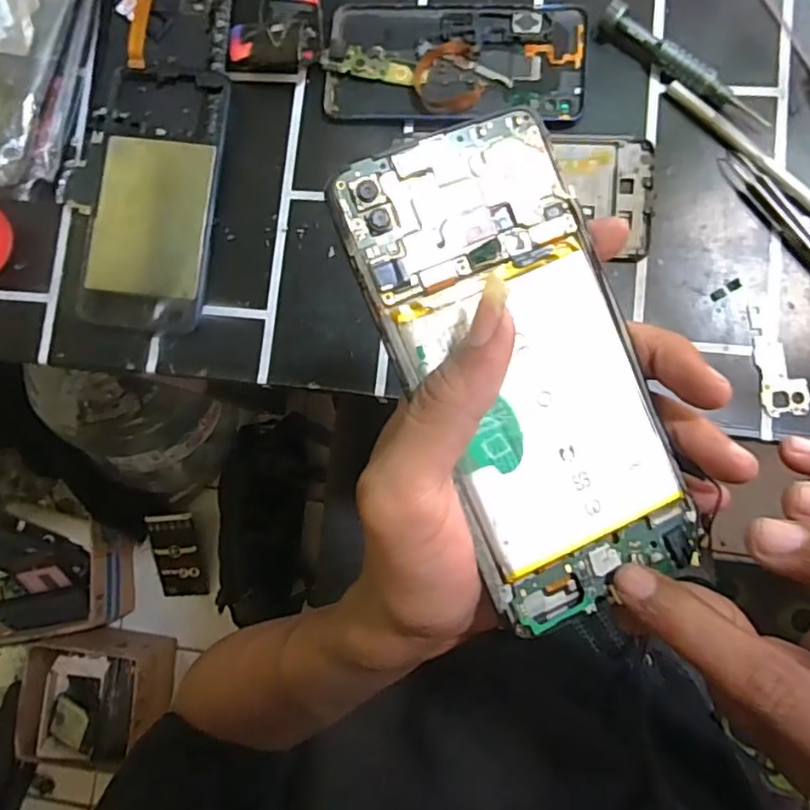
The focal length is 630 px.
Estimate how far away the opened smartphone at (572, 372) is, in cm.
19.0
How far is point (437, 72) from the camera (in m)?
0.374
